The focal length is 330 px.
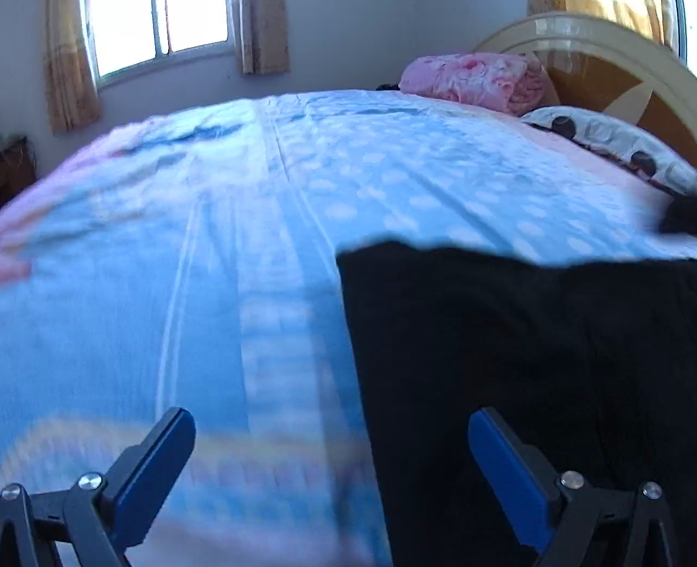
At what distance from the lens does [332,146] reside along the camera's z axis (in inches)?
19.76

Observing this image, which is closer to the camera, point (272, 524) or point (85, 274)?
point (272, 524)

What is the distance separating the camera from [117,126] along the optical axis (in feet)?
5.371

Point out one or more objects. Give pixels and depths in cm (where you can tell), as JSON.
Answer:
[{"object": "curved wooden headboard", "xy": [627, 68]}, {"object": "white pillow", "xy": [611, 145]}, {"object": "rolled pink floral blanket", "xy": [475, 76], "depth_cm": 102.0}, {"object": "bright window", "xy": [160, 4]}, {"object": "blue sheet", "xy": [394, 182], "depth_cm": 38.2}, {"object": "wide bed", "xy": [242, 247], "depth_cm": 27.1}]

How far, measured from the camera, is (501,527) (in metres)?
0.078

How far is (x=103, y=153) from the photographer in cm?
64.5

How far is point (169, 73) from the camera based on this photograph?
160.0 centimetres

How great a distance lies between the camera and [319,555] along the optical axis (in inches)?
4.10

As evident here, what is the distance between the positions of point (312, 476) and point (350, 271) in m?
0.109

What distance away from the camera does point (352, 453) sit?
0.140m

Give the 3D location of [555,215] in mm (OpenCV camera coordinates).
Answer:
(246, -86, 335)

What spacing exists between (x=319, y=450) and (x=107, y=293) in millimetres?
219

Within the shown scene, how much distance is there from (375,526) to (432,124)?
2.451ft

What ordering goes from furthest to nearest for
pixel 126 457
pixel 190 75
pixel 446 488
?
pixel 190 75 > pixel 446 488 > pixel 126 457

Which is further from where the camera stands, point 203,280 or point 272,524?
point 203,280

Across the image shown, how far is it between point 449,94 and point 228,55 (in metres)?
1.479

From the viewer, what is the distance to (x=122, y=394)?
15.4cm

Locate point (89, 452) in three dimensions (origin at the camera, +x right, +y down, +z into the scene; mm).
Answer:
(-143, 90, 123)
